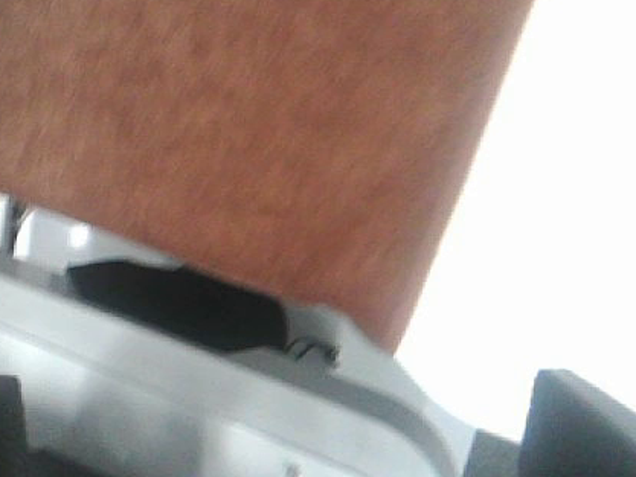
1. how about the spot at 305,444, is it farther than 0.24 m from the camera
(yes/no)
yes
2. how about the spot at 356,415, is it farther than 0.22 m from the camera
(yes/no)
yes
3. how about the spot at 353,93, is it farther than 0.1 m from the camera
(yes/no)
yes
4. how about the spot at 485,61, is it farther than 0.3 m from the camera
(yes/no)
no
